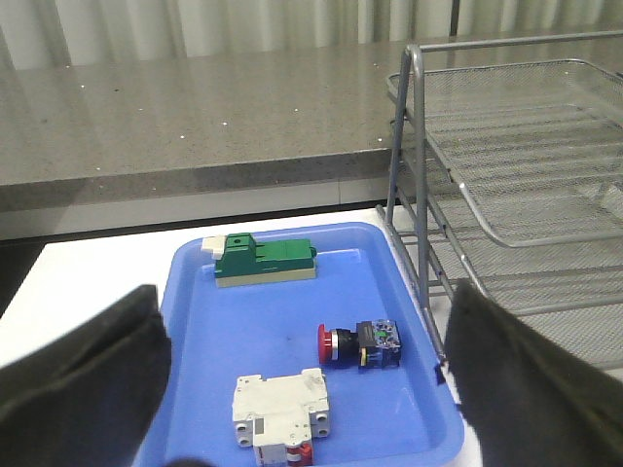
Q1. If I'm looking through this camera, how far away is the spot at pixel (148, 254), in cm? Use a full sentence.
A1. The spot at pixel (148, 254) appears at a camera distance of 62.8 centimeters.

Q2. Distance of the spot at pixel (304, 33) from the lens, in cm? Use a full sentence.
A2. Measured from the camera, the spot at pixel (304, 33) is 111.7 centimeters away.

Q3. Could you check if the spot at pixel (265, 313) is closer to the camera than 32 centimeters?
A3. no

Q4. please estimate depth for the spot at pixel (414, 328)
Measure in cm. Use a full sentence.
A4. Looking through the camera, the spot at pixel (414, 328) is about 45.2 centimeters away.

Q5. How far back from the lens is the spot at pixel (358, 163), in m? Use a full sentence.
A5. The camera is separated from the spot at pixel (358, 163) by 0.658 meters.

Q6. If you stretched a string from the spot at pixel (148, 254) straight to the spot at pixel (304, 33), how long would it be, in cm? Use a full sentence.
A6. The Euclidean distance from the spot at pixel (148, 254) to the spot at pixel (304, 33) measures 70.7 centimeters.

